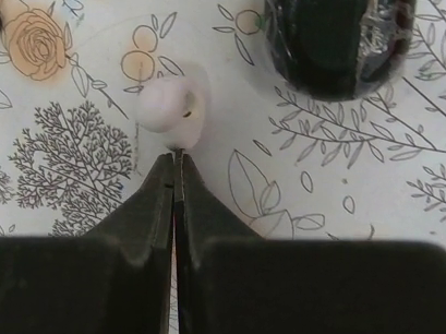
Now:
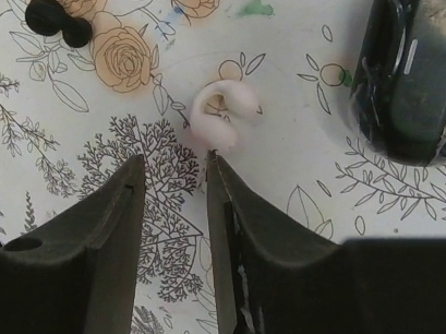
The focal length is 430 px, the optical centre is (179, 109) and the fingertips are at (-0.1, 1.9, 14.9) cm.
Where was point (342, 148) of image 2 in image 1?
[273, 100]
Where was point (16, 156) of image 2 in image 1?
out of view
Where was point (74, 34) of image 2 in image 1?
out of view
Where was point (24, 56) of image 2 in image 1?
out of view
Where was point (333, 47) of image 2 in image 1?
out of view
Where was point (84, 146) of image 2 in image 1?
[14, 145]
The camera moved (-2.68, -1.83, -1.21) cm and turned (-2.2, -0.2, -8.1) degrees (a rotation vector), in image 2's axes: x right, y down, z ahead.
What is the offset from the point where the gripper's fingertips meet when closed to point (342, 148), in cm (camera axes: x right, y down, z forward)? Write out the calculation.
Match in image 1: (273, 100)
Lens distortion: small
Without the rotation = (273, 100) rotated by (2.2, 0.2, 8.1) degrees = (276, 97)
Shift in x = 276 - 342 = -66 px
Pixels from centre = 276 - 179 = 97 px
Depth = (focal length * move right - pixels from centre * move ahead) / shift = (430 * (-2.68) - 97 * (-1.21)) / (-66) = (-1152.4 - (-117.37)) / (-66) = -1035.03 / (-66) = 15.7 cm
Right of the camera = (x - centre x) * depth / focal length = (342 - 179) * 15.7 / 430 = 6.0 cm
Down from the camera = (y - centre y) * depth / focal length = (148 - 109) * 15.7 / 430 = 1.4 cm
Offset = (right, down, depth) - fingertips = (6.0, 1.4, 15.7) - (-0.1, 1.9, 14.9) = (6.1, -0.5, 0.8) cm
Between the fingers? no
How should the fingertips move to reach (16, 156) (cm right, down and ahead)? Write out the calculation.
Match in image 1: out of view, so can't triangulate
Depth ~ 20.3 cm
Right of the camera = (x - centre x) * depth / focal length = (16 - 179) * 20.3 / 430 = -7.7 cm
Down from the camera = (y - centre y) * depth / focal length = (156 - 109) * 20.3 / 430 = 2.2 cm
Offset = (right, down, depth) - fingertips = (-7.7, 2.2, 20.3) - (-0.1, 1.9, 14.9) = (-7.6, 0.3, 5.4) cm
Between the fingers? no
